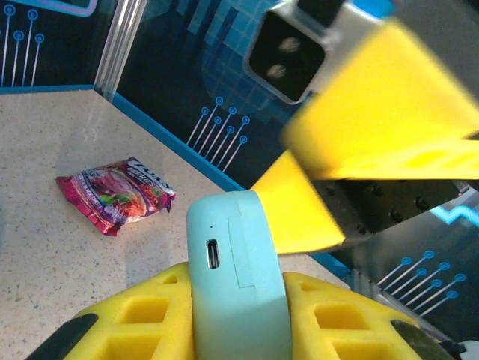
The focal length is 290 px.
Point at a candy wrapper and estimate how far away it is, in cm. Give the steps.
Pixel: (117, 194)
Endpoints: (78, 208), (167, 184)
Size in pixels = sqrt((167 - 78)^2 + (208 - 184)^2) = 92 px
Real size ≈ 12.7 cm
Depth = focal length * real size / size in pixels = 290 * 12.7 / 92 = 40.0 cm
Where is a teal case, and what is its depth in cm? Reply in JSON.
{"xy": [242, 322], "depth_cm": 6.9}
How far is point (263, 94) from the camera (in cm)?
60.0
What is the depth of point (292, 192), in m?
0.154
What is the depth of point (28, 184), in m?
0.381
